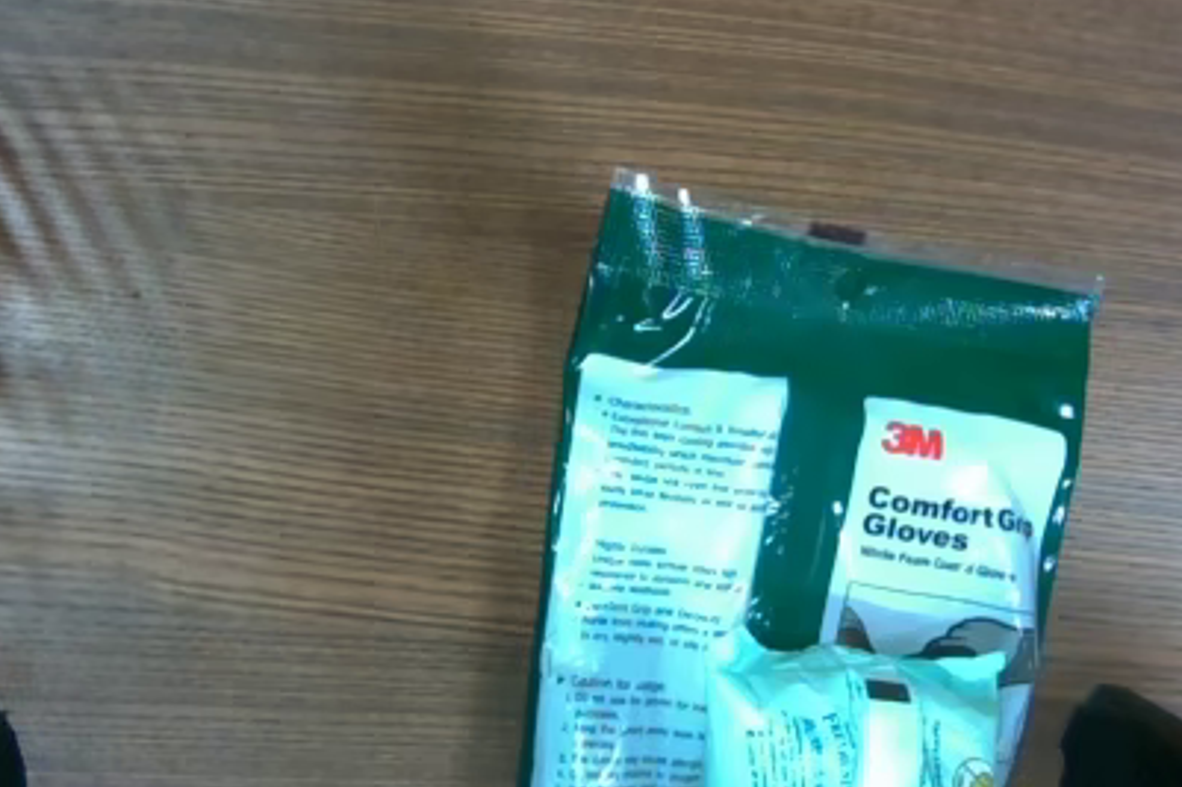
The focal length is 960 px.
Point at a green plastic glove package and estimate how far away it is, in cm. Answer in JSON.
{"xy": [829, 387], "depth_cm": 23.5}
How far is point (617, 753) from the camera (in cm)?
22.7
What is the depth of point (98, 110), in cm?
23.6
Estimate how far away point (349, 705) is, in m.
0.24
